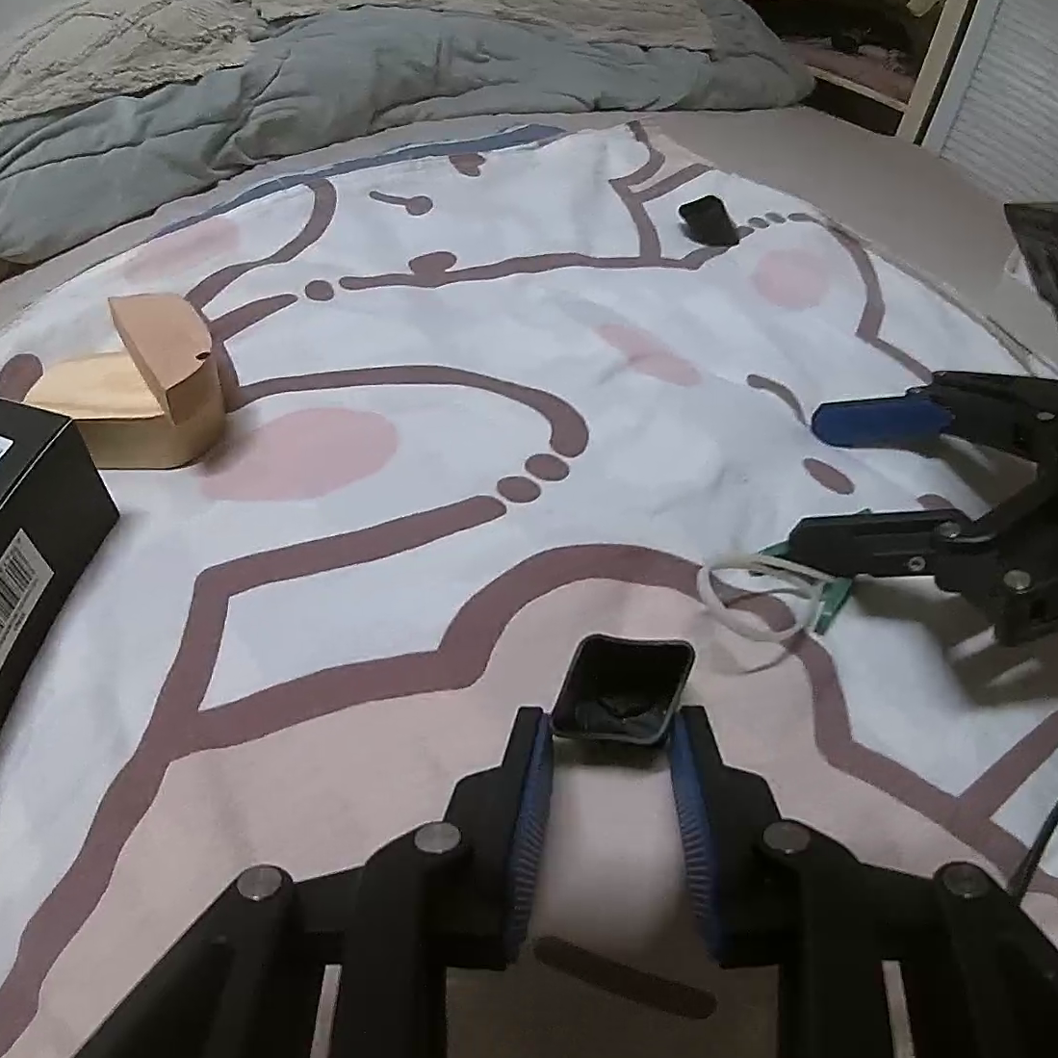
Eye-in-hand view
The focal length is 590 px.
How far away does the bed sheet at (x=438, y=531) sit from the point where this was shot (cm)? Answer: Roughly 16 centimetres
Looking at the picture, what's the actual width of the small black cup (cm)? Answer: Roughly 3 centimetres
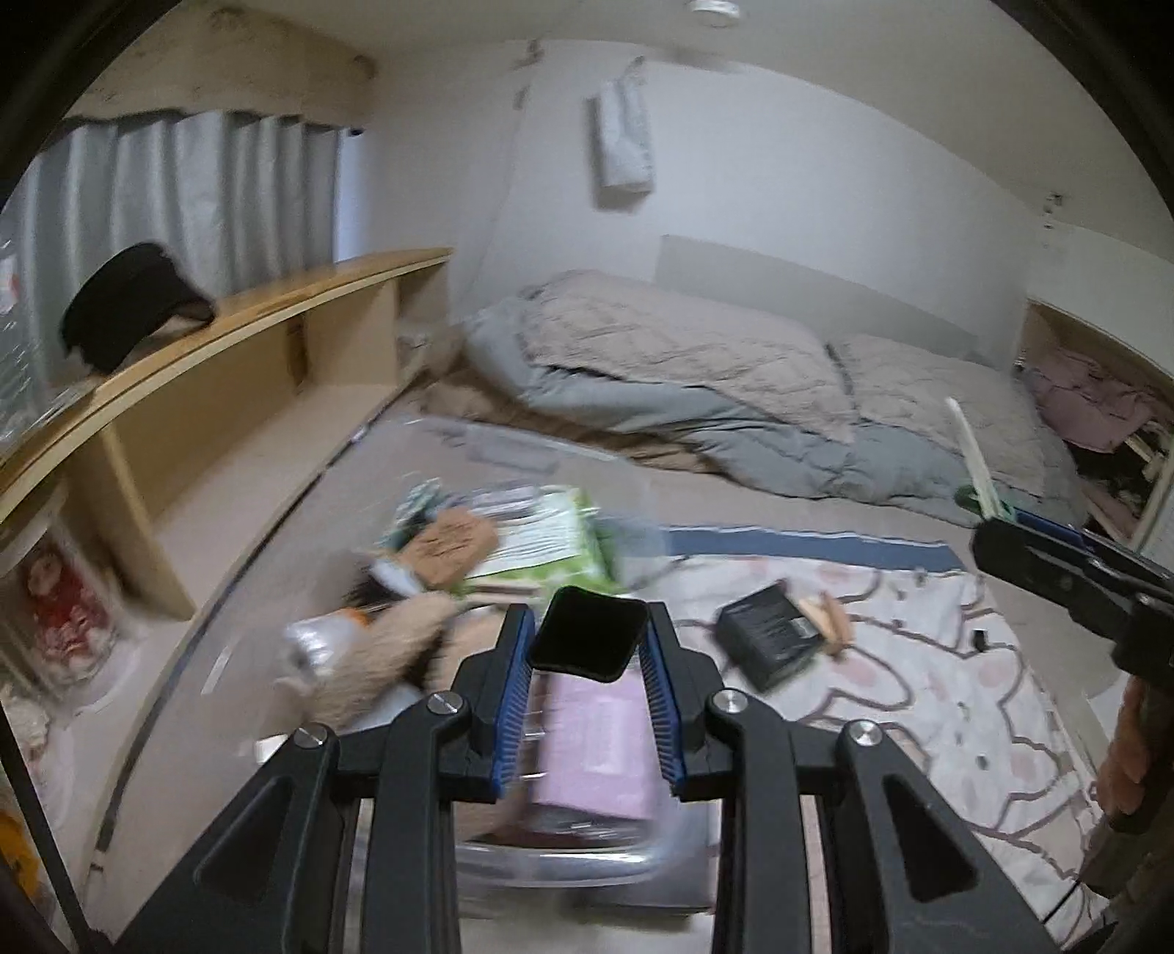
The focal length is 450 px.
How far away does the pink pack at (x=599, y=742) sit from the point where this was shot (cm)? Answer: Roughly 22 centimetres
